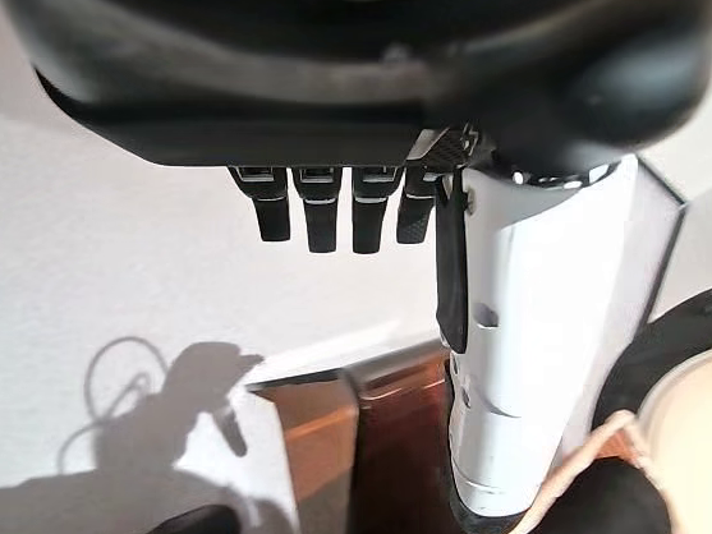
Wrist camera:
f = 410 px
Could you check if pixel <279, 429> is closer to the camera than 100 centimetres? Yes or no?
Yes.

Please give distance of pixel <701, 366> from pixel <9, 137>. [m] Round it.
0.92 metres or so.

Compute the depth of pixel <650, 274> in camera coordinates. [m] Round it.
1.28 metres or so.

